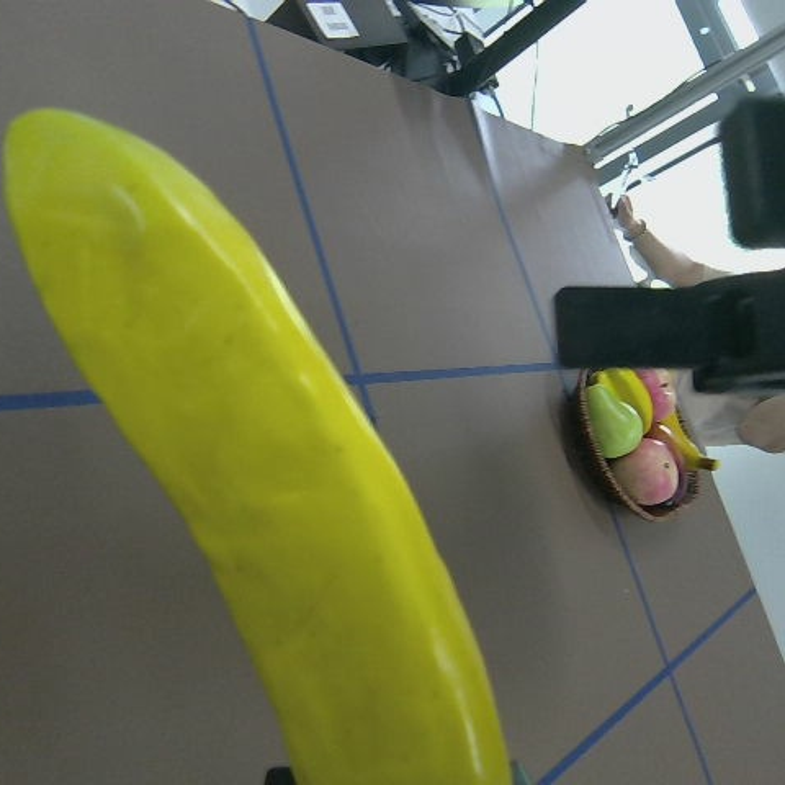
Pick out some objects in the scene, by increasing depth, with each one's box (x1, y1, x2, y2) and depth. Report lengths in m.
- green pear: [585, 384, 643, 458], 0.922 m
- pink peach: [612, 437, 680, 505], 0.933 m
- fruit basket: [569, 370, 700, 522], 0.943 m

